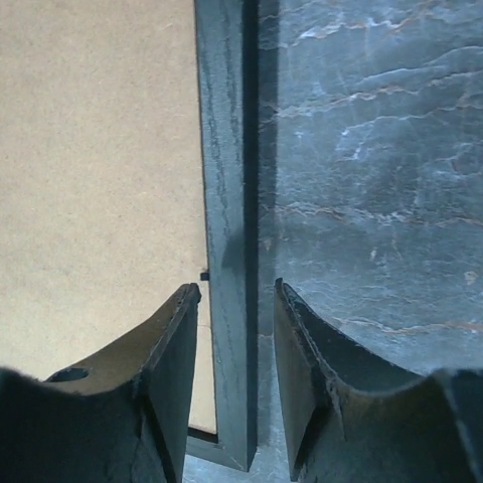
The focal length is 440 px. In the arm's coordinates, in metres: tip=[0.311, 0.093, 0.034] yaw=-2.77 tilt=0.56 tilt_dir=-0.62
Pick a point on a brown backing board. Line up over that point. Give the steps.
Brown backing board: pixel (8, 208)
Going straight down, the gripper lands at: (251, 267)
Error right in the image ≈ -0.115 m
Error up in the image ≈ 0.010 m
Image right, in the arm's axes = (cos(yaw), sin(yaw)) = (cos(-2.77), sin(-2.77)) = (-0.932, -0.363)
Image up, in the arm's axes = (-sin(yaw), cos(yaw)) = (0.363, -0.932)
Move = error right · image right + error up · image up = -0.115 · (-0.932, -0.363) + 0.010 · (0.363, -0.932) = (0.111, 0.032) m
Goal = tip + move = (0.311, 0.093) + (0.111, 0.032) = (0.422, 0.125) m
Length of the move = √(0.111² + 0.032²) = 0.116 m
Lined up before moving (within 0.02 m)? 0.116 ≥ 0.02, so no
